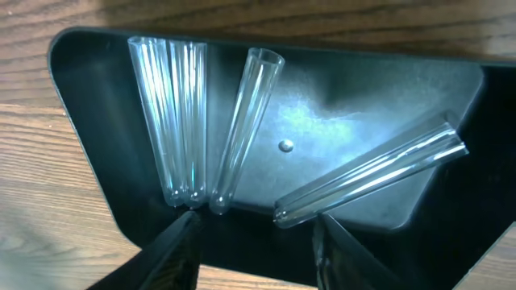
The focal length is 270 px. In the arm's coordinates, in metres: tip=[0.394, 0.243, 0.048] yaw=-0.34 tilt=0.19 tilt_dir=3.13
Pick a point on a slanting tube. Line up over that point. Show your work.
Slanting tube: at (371, 174)
Spot straight below the gripper: (279, 144)
Offset right in the picture ≈ 0.053 m
Offset up in the picture ≈ -0.013 m
Picture right, in the arm's axes = (cos(yaw), sin(yaw)) = (cos(-0.34), sin(-0.34)) = (0.943, -0.333)
Picture up, in the arm's axes = (-sin(yaw), cos(yaw)) = (0.333, 0.943)
Move = offset right × picture right + offset up × picture up = 0.053 × (0.943, -0.333) + (-0.013) × (0.333, 0.943) = (0.046, -0.030) m
Target = tip + move = (0.394, 0.243) + (0.046, -0.030) = (0.440, 0.213) m
Length of the move = √(0.046² + (-0.030)²) = 0.055 m
Lined up before moving (within 0.02 m)? 0.055 ≥ 0.02, so no
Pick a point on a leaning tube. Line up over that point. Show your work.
Leaning tube: at (245, 121)
Spot straight below the gripper: (279, 144)
Offset right in the picture ≈ -0.019 m
Offset up in the picture ≈ 0.012 m
Picture right, in the arm's axes = (cos(yaw), sin(yaw)) = (cos(-0.34), sin(-0.34)) = (0.943, -0.333)
Picture up, in the arm's axes = (-sin(yaw), cos(yaw)) = (0.333, 0.943)
Move = offset right × picture right + offset up × picture up = -0.019 × (0.943, -0.333) + 0.012 × (0.333, 0.943) = (-0.014, 0.018) m
Target = tip + move = (0.394, 0.243) + (-0.014, 0.018) = (0.380, 0.261) m
Length of the move = √((-0.014)² + 0.018²) = 0.023 m
Lined up before moving (within 0.02 m)? 0.023 ≥ 0.02, so no
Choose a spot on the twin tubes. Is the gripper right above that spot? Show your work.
Twin tubes: at (179, 121)
Spot straight below the gripper: (279, 144)
Offset right in the picture ≈ -0.058 m
Offset up in the picture ≈ 0.009 m
Picture right, in the arm's axes = (cos(yaw), sin(yaw)) = (cos(-0.34), sin(-0.34)) = (0.943, -0.333)
Picture up, in the arm's axes = (-sin(yaw), cos(yaw)) = (0.333, 0.943)
Move = offset right × picture right + offset up × picture up = -0.058 × (0.943, -0.333) + 0.009 × (0.333, 0.943) = (-0.052, 0.028) m
Target = tip + move = (0.394, 0.243) + (-0.052, 0.028) = (0.342, 0.271) m
Length of the move = √((-0.052)² + 0.028²) = 0.059 m
Lined up (within 0.02 m)? 0.059 ≥ 0.02, so no
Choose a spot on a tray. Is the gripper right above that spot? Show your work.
Tray: at (96, 121)
Spot straight below the gripper: (279, 144)
Offset right in the picture ≈ -0.083 m
Offset up in the picture ≈ 0.022 m
Picture right, in the arm's axes = (cos(yaw), sin(yaw)) = (cos(-0.34), sin(-0.34)) = (0.943, -0.333)
Picture up, in the arm's axes = (-sin(yaw), cos(yaw)) = (0.333, 0.943)
Move = offset right × picture right + offset up × picture up = -0.083 × (0.943, -0.333) + 0.022 × (0.333, 0.943) = (-0.071, 0.048) m
Target = tip + move = (0.394, 0.243) + (-0.071, 0.048) = (0.323, 0.291) m
Length of the move = √((-0.071)² + 0.048²) = 0.086 m
Lined up (within 0.02 m)? 0.086 ≥ 0.02, so no
